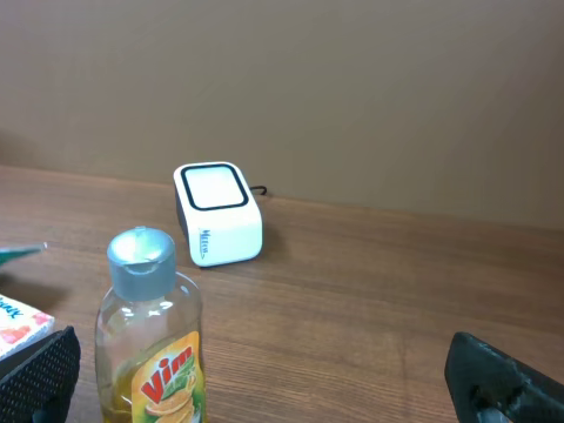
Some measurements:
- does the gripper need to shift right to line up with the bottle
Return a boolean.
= False
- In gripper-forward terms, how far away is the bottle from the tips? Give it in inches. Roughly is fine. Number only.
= 3
